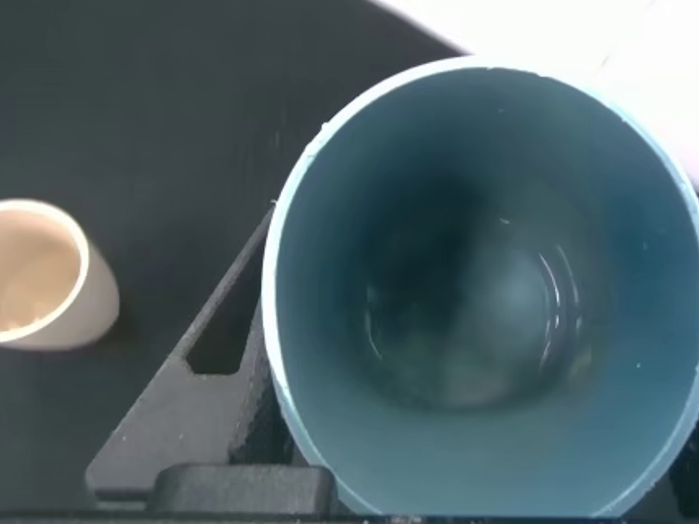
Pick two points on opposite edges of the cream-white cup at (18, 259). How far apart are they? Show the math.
Actual span ≈ 8.1 cm
Opposite edges: (18, 199), (18, 346)
Span in the image = 346 - 199 = 147 px
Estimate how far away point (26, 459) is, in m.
0.343
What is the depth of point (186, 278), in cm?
40.4
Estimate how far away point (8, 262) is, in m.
0.331
